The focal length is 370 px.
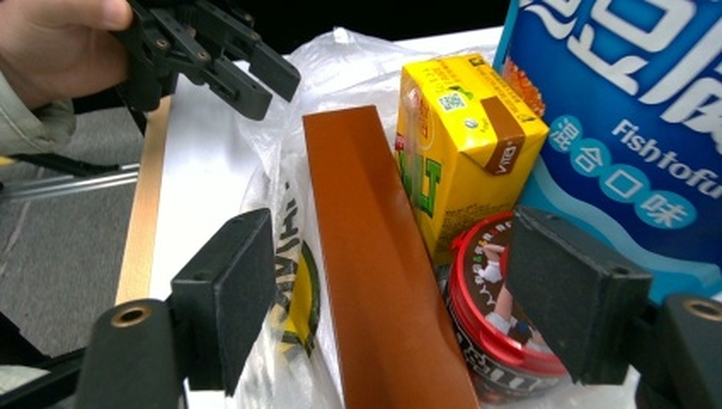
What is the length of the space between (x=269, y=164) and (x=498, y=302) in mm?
183

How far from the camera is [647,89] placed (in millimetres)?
123

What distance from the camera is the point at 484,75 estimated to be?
16.8cm

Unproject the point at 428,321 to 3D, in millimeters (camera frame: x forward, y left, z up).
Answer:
(151, -28, -48)

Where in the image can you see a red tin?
(492,314)

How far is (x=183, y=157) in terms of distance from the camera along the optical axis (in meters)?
0.29

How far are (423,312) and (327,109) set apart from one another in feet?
0.51

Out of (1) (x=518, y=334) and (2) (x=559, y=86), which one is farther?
(2) (x=559, y=86)

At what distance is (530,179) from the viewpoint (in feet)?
0.57

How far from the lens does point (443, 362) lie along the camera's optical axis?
141mm

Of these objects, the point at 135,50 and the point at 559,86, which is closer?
the point at 559,86

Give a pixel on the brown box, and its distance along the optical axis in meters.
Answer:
(375,282), 0.163 meters

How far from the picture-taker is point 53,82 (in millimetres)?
255

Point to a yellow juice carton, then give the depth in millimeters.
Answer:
(464, 145), 140 millimeters

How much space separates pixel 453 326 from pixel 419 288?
0.02 m

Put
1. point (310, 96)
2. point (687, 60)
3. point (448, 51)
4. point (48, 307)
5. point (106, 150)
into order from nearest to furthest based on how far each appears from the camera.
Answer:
1. point (687, 60)
2. point (310, 96)
3. point (448, 51)
4. point (48, 307)
5. point (106, 150)

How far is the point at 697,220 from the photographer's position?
0.12 meters

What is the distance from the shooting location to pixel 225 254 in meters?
0.07

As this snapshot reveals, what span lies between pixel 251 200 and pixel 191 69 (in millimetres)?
88

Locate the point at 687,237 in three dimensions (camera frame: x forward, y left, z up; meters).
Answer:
(0.126, -0.112, -0.011)
